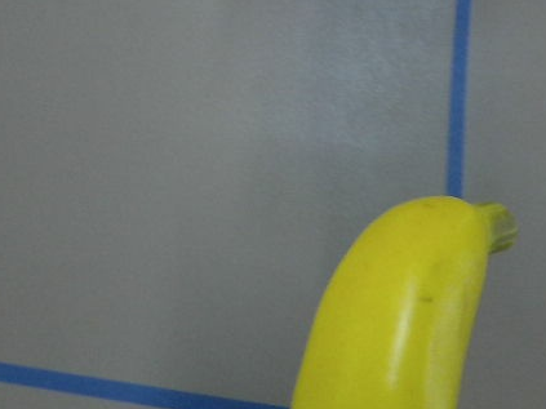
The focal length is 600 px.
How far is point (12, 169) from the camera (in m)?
0.388
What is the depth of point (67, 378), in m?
0.344
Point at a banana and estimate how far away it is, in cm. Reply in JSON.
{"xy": [381, 373], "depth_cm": 12.8}
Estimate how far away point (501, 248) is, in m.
0.189
